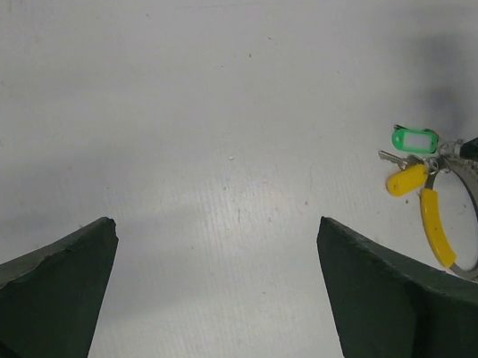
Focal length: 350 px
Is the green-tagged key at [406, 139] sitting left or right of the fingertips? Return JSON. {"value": "right"}
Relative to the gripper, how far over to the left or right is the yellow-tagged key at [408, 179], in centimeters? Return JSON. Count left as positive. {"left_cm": -18.7}
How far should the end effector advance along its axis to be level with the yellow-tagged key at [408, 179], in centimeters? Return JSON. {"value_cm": 14.1}
